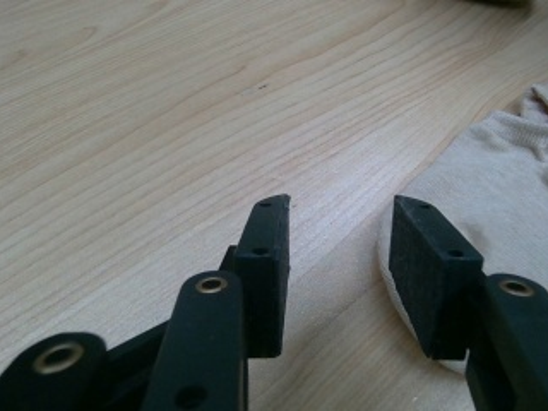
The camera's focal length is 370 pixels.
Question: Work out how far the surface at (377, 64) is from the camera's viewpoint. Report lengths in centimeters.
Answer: 21.3 cm

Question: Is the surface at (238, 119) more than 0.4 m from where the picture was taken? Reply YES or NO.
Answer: NO

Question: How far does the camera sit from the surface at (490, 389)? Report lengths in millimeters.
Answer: 61 mm

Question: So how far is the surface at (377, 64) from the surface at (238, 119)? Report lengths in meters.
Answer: 0.090 m

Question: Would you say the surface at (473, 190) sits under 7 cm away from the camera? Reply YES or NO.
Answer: NO

